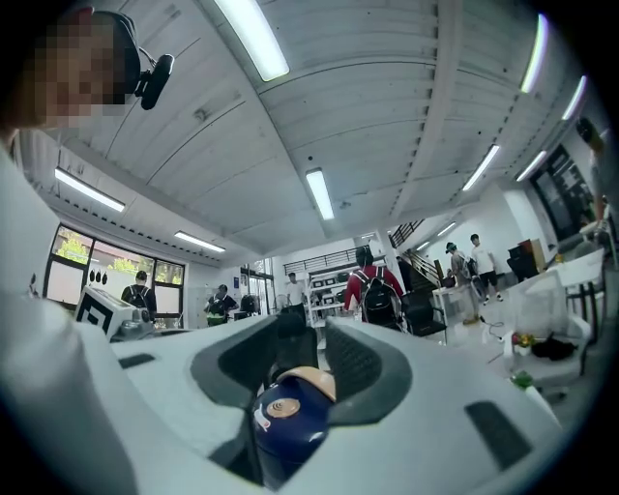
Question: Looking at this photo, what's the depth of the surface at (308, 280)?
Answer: Roughly 3.436 m

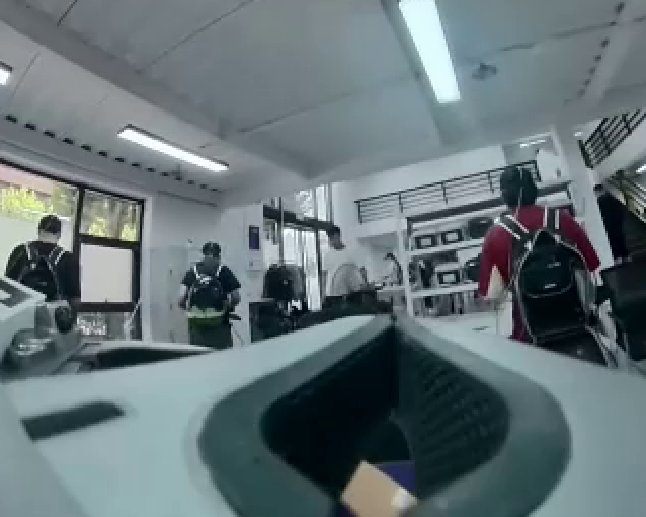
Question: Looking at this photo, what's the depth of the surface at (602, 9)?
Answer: Roughly 1.162 m

